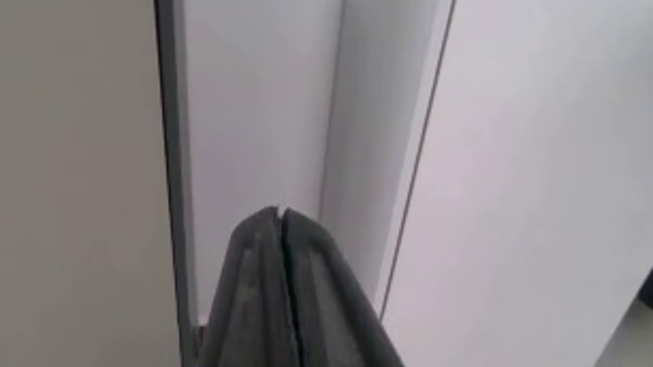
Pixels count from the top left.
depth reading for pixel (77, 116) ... 50.0 centimeters
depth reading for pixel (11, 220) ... 53.6 centimeters
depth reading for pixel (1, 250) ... 55.1 centimeters
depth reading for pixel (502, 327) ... 69.2 centimeters
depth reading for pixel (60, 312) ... 59.7 centimeters
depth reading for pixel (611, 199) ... 61.4 centimeters
